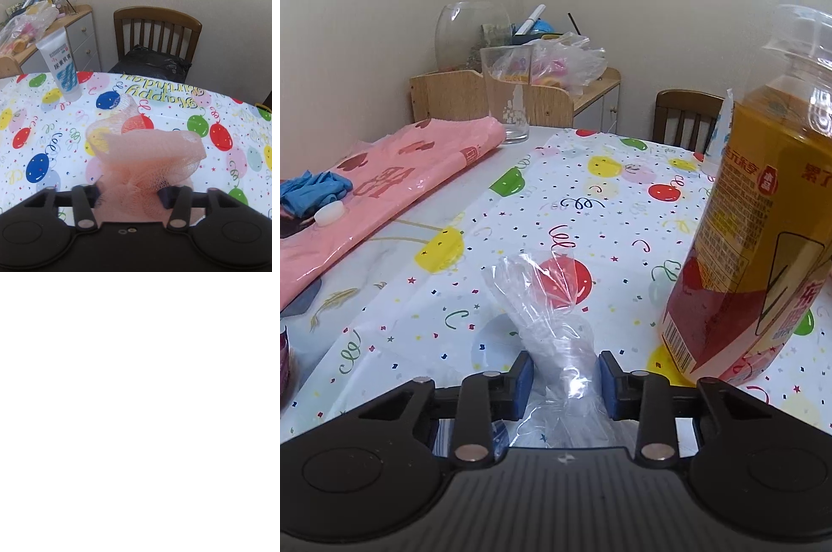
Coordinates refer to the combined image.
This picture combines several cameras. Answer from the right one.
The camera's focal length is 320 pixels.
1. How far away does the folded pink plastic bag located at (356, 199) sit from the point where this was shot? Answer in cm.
28.5
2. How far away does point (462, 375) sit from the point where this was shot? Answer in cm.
16.0
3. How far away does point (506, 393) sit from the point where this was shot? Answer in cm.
9.6
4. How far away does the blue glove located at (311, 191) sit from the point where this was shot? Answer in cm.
27.0
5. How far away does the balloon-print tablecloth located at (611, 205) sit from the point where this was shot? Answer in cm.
29.0
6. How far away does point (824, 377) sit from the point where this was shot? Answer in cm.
14.8
